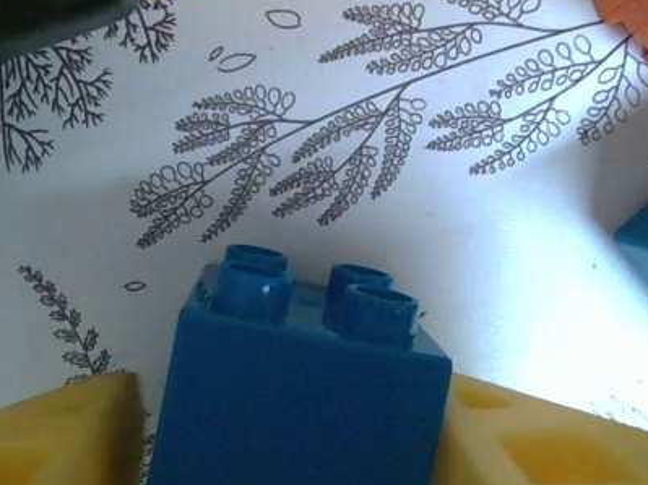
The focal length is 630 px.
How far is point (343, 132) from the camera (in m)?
0.101
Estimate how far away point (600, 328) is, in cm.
10.2
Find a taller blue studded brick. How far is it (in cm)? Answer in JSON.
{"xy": [289, 404], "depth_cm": 7.1}
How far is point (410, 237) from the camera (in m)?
0.102
